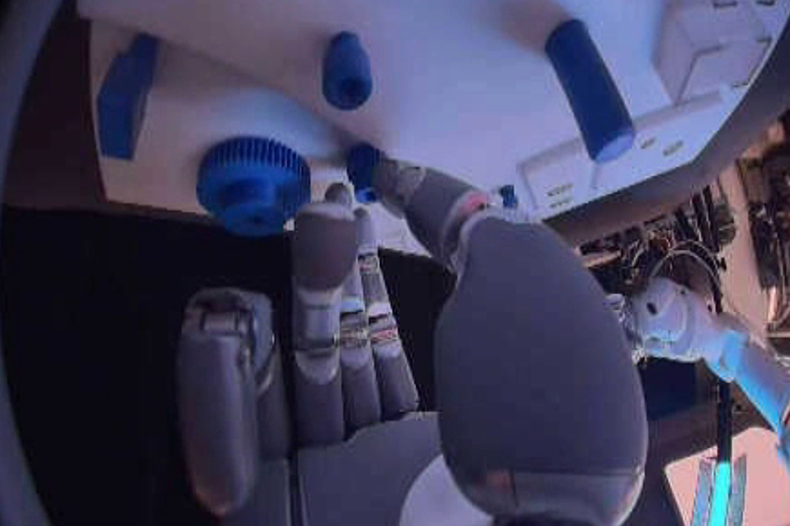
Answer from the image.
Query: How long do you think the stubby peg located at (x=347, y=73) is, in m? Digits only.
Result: 0.019
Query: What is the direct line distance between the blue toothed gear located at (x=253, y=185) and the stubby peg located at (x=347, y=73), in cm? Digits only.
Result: 7.6
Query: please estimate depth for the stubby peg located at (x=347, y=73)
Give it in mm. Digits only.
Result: 50
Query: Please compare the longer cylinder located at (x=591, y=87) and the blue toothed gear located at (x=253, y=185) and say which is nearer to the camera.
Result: longer cylinder
